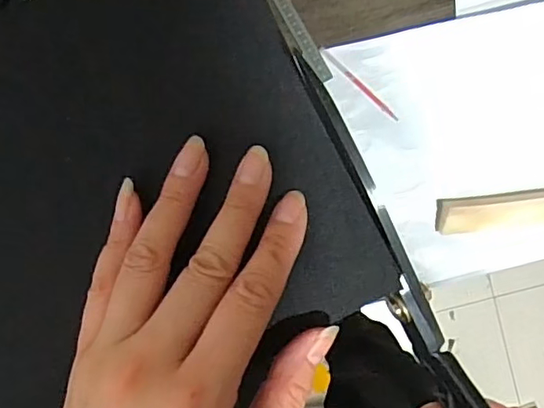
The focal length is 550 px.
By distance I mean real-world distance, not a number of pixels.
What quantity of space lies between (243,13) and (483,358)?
126.5 cm

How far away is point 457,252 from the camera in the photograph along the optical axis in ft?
1.829

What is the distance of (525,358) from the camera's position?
4.276 feet

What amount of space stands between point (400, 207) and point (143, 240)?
398 mm

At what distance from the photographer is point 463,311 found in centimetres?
129.6

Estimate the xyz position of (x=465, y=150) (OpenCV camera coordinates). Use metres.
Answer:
(0.200, -0.055, 0.571)

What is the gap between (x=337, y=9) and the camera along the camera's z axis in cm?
55.5

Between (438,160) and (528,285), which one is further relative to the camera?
(528,285)

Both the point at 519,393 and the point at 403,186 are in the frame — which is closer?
the point at 403,186

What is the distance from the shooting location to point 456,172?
0.573 metres

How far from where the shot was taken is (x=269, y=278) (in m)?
0.202

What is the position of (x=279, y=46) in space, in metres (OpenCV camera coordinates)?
(0.003, -0.065, 0.227)

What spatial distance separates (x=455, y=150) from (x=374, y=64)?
4.80 inches

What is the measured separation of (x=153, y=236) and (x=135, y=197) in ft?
0.070

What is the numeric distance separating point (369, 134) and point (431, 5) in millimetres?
142

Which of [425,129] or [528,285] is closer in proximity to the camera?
[425,129]

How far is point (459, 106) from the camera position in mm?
568

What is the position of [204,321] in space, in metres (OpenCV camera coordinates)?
(-0.024, 0.042, 0.197)

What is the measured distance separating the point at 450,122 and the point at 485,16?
0.359ft

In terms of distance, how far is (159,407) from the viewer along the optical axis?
0.586 ft

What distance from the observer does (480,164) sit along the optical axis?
576 mm
